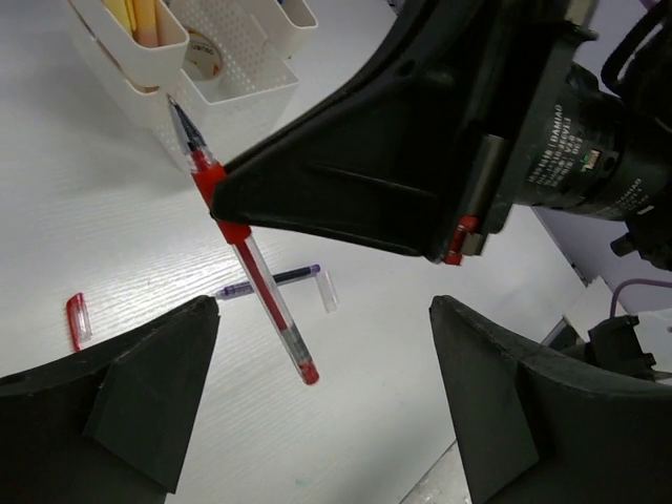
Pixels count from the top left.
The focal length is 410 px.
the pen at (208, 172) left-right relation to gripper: left
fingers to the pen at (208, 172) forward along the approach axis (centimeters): 2.6
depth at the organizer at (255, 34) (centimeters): 42.6
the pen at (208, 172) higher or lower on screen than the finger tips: higher
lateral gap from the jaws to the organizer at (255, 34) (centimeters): left 8.0
